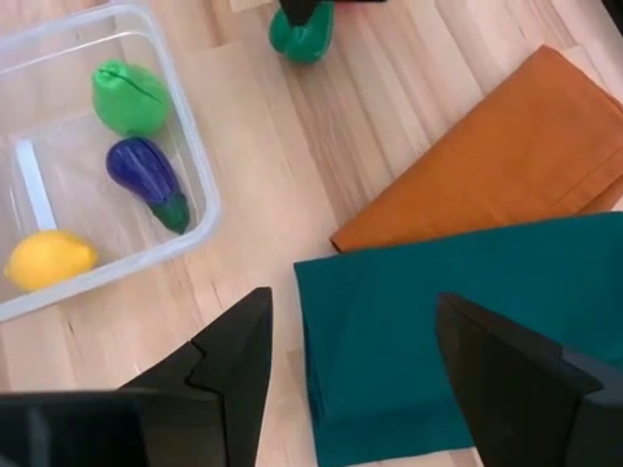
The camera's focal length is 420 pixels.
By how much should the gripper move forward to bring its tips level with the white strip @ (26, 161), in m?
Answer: Looking down the gripper's axis, the fingertips are behind the white strip @ (26, 161) by 0.216 m.
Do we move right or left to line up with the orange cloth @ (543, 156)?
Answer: To line up with the orange cloth @ (543, 156), the gripper must shift right.
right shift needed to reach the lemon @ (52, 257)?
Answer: No
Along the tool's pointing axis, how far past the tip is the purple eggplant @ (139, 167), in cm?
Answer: Measured along the approach axis, the fingertips are short of the purple eggplant @ (139, 167) by 17.9 cm.
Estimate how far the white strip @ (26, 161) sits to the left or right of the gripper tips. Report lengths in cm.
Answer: The left/right gap between the gripper fingers and the white strip @ (26, 161) measures 22.2 cm to the left.
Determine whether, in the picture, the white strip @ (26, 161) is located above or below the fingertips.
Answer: In the picture, the white strip @ (26, 161) is above the fingertips.
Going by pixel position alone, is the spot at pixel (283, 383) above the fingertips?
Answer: No.
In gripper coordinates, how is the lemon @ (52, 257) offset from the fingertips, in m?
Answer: In the end effector's own frame, reaching the lemon @ (52, 257) takes a move of 0.168 m to the left, 0.045 m down and 0.139 m forward.
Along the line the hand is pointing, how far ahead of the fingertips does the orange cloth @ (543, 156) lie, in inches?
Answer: Measured along the approach axis, the fingertips are short of the orange cloth @ (543, 156) by 8.4 in.
